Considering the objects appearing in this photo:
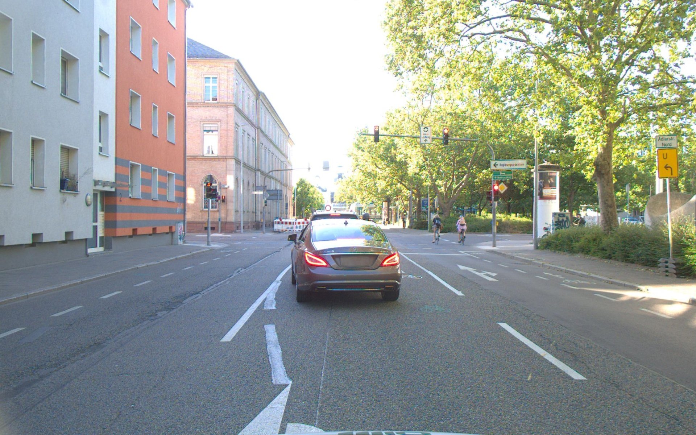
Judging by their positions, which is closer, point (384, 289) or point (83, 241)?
point (384, 289)

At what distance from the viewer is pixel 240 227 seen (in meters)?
50.9

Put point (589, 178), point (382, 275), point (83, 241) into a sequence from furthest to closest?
point (589, 178) → point (83, 241) → point (382, 275)

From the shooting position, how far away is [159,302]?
10.7 meters

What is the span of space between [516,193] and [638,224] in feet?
143

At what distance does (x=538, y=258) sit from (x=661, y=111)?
647cm

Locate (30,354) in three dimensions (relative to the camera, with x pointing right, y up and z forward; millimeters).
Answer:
(-3731, -1546, 6760)

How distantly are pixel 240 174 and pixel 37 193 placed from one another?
116 ft

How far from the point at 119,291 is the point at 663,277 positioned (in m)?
13.0

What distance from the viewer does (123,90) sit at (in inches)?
882

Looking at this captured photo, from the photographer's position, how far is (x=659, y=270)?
16.1 m

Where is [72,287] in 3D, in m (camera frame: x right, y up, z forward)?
(-6.34, -1.57, 13.19)

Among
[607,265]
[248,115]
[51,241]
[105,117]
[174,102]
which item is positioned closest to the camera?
[51,241]

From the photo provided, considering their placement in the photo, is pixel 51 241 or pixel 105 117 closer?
pixel 51 241

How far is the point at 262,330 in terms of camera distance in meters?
7.82

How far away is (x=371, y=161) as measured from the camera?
7494 centimetres

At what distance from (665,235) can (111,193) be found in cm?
1857

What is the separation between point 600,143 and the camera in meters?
19.2

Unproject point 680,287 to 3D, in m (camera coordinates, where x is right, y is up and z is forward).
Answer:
(7.06, -1.52, 12.65)

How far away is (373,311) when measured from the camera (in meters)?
9.40

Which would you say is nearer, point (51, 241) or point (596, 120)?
point (51, 241)

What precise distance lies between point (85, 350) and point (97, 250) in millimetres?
15475

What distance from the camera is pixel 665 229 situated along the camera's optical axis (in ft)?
52.6
